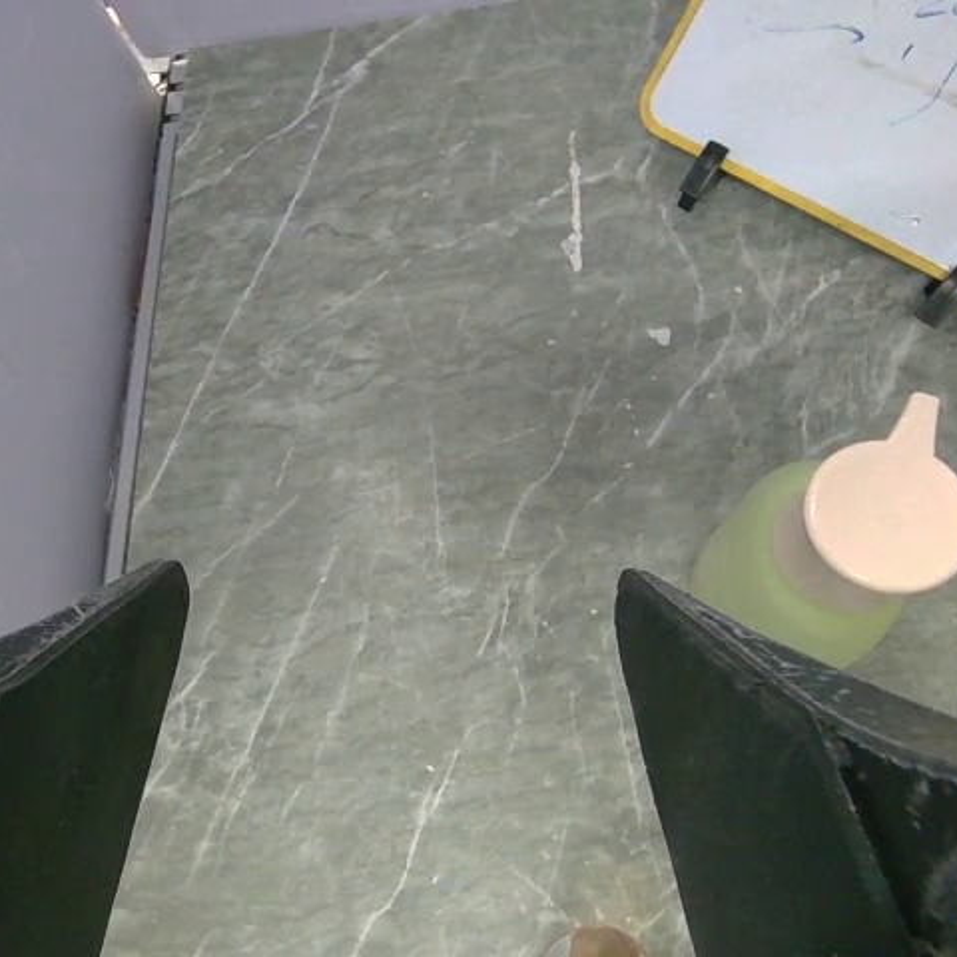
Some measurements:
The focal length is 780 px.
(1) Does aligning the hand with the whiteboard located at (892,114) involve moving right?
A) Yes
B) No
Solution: A)
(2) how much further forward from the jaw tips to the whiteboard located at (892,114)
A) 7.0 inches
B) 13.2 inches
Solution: B)
